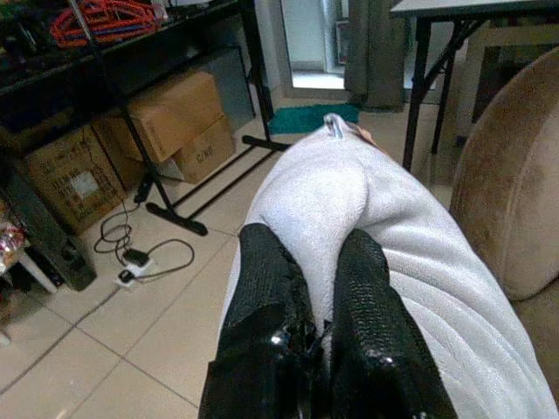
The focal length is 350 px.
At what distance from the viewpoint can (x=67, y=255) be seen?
1.164 m

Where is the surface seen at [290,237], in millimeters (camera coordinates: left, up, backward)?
(-2, -7, -75)

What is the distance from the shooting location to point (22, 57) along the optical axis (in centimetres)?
111.1

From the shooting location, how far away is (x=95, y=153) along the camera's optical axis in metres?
1.399

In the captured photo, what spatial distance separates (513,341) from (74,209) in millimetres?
1546

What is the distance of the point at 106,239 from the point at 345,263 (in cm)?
148.2

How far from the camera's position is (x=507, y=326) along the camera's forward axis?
4.35 inches

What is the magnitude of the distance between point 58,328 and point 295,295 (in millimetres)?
1296

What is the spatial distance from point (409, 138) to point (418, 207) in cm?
88.0

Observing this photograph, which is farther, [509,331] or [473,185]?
[473,185]

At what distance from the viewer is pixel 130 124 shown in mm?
1142

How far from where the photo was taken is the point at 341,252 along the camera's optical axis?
0.074 m

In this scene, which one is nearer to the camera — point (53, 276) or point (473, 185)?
point (473, 185)

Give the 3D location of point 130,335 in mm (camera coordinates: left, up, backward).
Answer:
(439, -381, -1033)

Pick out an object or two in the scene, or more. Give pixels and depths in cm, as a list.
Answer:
- pillow (385, 227): 10.6 cm

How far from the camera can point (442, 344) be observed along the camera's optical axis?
100mm

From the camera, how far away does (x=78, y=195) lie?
137.8 cm

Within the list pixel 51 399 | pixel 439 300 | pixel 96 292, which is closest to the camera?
pixel 439 300
